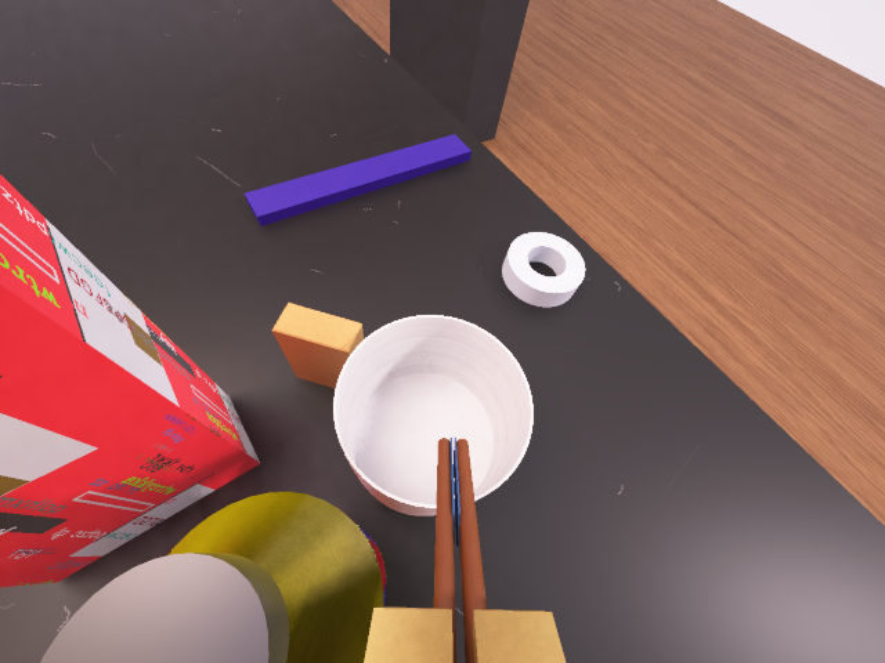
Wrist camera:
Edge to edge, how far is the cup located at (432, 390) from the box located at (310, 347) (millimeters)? 5 millimetres
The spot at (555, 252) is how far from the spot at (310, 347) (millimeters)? 209 millimetres
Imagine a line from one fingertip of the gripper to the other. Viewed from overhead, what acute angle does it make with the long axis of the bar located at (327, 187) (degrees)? 34 deg
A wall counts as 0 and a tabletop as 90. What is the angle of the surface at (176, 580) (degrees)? 90 deg
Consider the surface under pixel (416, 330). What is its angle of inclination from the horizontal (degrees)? 90 deg
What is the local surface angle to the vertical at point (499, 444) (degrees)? 4 deg
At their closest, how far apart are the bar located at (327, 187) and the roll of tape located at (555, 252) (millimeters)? 119 millimetres
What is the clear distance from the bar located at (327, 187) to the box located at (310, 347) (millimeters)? 127 millimetres
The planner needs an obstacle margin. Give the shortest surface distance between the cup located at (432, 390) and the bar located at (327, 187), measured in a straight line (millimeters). 170 millimetres
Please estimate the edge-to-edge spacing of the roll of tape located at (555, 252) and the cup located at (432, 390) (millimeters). 89 millimetres
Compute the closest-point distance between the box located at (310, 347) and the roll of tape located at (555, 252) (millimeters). 131 millimetres
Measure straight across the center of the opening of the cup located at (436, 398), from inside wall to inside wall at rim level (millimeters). 91 millimetres
